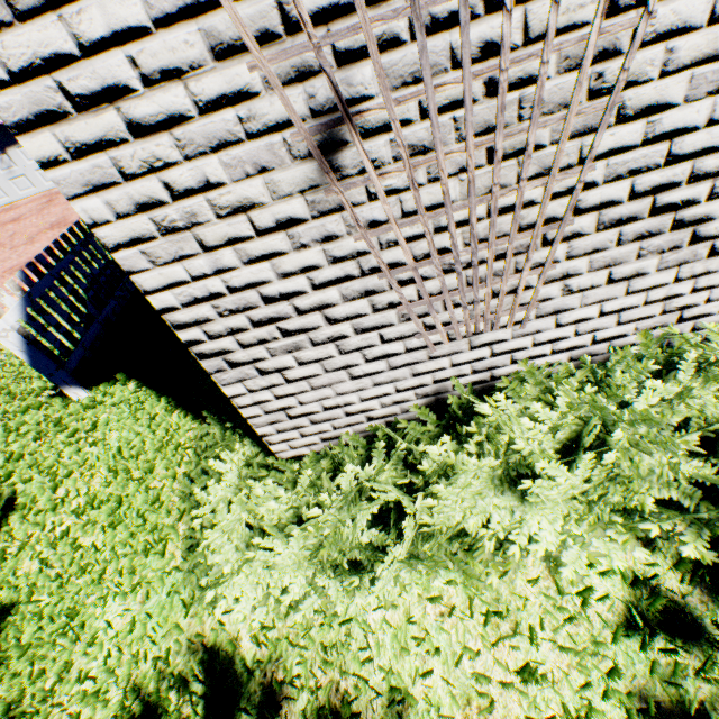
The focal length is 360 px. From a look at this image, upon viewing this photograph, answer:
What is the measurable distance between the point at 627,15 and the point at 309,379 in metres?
2.06

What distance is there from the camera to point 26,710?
2.96m

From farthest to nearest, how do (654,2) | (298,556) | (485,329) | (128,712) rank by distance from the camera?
(128,712) → (298,556) → (485,329) → (654,2)

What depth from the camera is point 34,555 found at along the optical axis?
3582 mm

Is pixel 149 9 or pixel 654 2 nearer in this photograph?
pixel 149 9

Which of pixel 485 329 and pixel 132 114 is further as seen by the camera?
pixel 485 329

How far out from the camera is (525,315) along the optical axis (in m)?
2.04

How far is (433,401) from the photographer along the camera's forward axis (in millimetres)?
2535

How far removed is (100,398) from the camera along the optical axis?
14.6 ft

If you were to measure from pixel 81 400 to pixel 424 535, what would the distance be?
4.60m

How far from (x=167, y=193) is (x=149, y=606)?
3.44 meters

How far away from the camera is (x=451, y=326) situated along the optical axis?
2.05 meters

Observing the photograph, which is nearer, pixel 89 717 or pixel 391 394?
pixel 391 394

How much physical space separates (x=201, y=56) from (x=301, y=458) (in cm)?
262

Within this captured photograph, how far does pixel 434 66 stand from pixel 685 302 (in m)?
2.01

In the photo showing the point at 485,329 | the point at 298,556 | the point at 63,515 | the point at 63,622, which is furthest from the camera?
the point at 63,515

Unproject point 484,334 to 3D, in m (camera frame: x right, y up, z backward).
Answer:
(0.75, 0.15, -2.14)

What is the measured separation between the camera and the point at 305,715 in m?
2.42

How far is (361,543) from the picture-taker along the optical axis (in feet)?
7.66

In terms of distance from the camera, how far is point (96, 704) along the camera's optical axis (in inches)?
112

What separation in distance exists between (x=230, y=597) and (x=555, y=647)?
2.07m

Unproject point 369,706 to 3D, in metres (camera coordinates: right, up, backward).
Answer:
(0.06, -2.27, -2.35)

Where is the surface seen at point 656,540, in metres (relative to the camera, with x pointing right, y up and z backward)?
(1.88, -1.15, -2.27)
